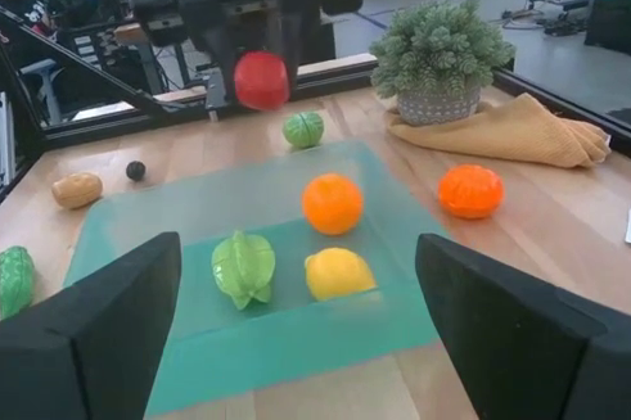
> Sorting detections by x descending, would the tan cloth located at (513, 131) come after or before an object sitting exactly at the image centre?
before
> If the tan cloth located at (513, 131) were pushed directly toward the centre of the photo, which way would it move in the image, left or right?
left
